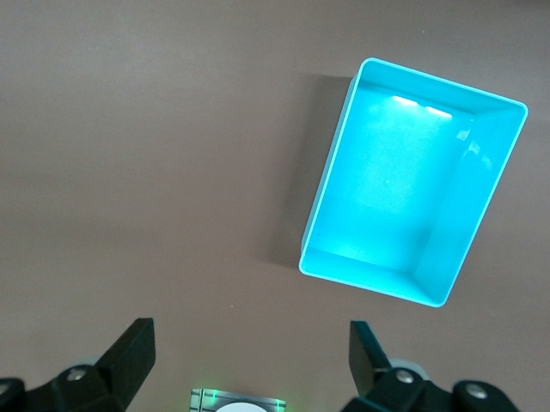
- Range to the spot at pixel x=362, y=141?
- About 55.8 centimetres.
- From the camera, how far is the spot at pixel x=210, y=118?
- About 55.1 centimetres.
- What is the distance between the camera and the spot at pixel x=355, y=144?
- About 56.0 centimetres.
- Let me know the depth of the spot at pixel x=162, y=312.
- About 63.4 centimetres.
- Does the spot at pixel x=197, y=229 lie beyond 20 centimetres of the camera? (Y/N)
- Y.
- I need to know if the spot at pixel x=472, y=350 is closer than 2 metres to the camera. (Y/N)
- Y.
